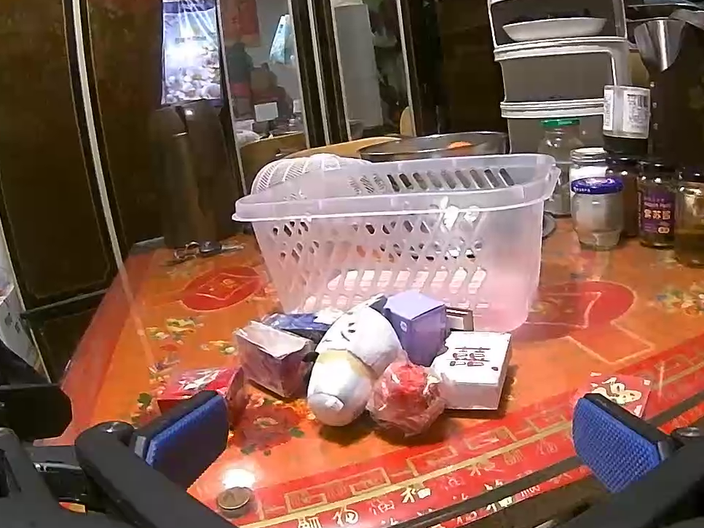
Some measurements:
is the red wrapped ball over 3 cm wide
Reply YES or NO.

YES

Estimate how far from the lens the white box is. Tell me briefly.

About 35.7 cm from the camera.

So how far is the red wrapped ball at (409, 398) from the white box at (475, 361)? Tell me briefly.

~6.1 cm

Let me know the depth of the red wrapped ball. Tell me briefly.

Roughly 31.9 cm from the viewpoint.

